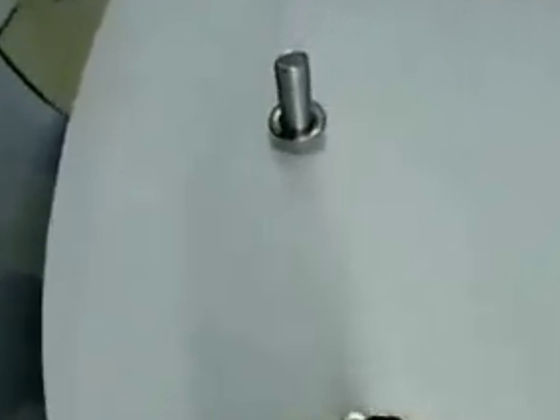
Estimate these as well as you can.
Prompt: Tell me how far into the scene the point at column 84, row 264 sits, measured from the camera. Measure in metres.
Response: 0.248 metres

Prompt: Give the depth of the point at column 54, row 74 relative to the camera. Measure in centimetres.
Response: 167.6 centimetres

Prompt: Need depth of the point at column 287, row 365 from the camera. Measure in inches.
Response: 8.0 inches

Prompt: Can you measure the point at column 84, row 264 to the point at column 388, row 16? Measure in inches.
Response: 12.1 inches

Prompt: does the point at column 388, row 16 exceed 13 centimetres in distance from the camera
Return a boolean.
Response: true

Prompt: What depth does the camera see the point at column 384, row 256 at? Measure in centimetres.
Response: 22.6 centimetres

